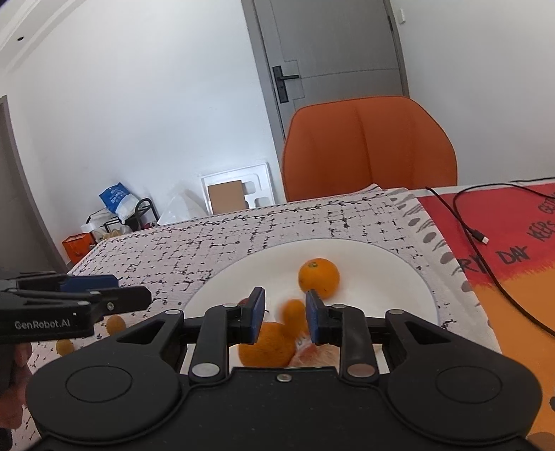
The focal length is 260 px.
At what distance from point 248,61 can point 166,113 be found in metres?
0.65

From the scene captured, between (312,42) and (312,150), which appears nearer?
(312,150)

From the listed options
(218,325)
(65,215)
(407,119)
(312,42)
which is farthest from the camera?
(65,215)

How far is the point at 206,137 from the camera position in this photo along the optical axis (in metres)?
1.62

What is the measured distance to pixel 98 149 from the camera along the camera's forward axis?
1.70 metres

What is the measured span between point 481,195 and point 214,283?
16.93 inches

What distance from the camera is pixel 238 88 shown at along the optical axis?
1.46m

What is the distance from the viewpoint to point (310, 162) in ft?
2.10

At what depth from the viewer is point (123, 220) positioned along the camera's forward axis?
169.2cm

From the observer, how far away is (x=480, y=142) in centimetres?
75.6

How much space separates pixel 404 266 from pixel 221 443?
0.670ft

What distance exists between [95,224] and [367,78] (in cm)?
223.3

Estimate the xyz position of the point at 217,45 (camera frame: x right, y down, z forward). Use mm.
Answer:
(-376, -1112, 1328)

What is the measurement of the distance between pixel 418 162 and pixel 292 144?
34.3cm

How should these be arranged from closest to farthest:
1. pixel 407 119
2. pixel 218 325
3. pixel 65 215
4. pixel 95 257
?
pixel 218 325 → pixel 95 257 → pixel 407 119 → pixel 65 215

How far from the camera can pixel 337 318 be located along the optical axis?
0.10 metres

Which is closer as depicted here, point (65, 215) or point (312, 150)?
point (312, 150)

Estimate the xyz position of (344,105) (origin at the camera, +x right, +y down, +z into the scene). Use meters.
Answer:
(0.188, -0.340, 0.676)

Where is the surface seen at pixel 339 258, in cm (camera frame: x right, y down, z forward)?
(6.0, 3.2, 24.9)

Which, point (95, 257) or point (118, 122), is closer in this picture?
point (95, 257)

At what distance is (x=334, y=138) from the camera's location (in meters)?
0.65

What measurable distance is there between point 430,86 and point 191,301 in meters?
1.41

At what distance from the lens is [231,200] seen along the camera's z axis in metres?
1.73
